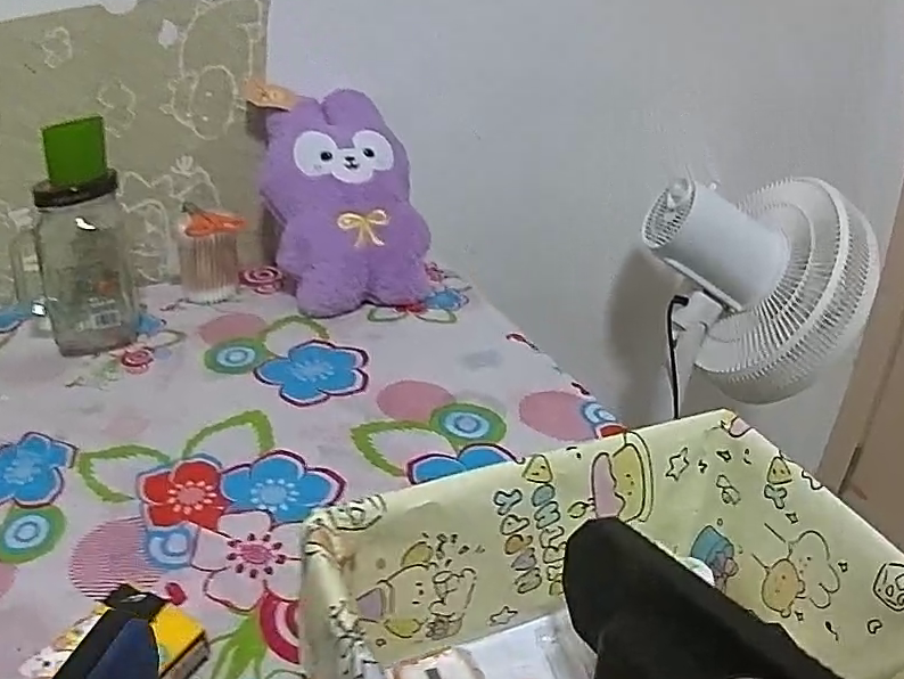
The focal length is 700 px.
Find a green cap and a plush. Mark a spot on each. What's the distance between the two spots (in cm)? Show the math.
Green cap: at (73, 145), depth ≈ 45.2 cm
Plush: at (331, 176), depth ≈ 57.4 cm
Offset across the image ≈ 18.5 cm
Depth offset = 57.4 − 45.2 = 12.2 cm
Total distance = √(offset across the image² + depth offset²) = √(18.5² + 12.2²) = 22.2 cm
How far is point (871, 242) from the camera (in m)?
0.662
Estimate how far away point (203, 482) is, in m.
0.399
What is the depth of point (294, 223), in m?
0.583
